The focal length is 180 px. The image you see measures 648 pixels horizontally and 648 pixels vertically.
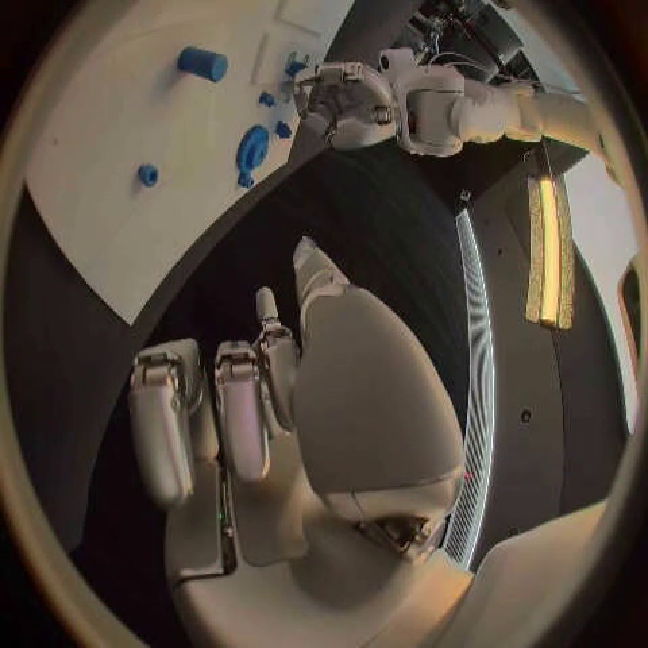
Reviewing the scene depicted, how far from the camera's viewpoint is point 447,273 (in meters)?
1.35

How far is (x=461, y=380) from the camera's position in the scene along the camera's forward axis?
41.45 inches

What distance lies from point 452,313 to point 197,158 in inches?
63.04

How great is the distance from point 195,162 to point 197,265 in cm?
17.0

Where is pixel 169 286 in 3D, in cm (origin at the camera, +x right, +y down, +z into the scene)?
(-22.9, -4.5, 22.0)

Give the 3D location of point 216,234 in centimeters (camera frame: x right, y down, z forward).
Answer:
(-18.3, -12.8, 28.1)

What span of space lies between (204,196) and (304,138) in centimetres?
30.1

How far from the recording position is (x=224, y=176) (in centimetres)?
19.6

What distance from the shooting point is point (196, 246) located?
0.811 feet

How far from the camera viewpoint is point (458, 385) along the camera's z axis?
1026mm

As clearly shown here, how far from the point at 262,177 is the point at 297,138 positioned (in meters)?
0.12

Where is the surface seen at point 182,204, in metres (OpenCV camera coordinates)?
(-0.154, -0.108, 0.154)

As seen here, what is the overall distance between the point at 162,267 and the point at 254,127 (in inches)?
7.49

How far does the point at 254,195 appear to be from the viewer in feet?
1.07

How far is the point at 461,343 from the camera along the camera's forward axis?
1.16 m

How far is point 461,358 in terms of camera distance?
1.11 m

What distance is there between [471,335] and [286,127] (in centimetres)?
171.4

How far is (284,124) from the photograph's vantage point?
0.740 ft
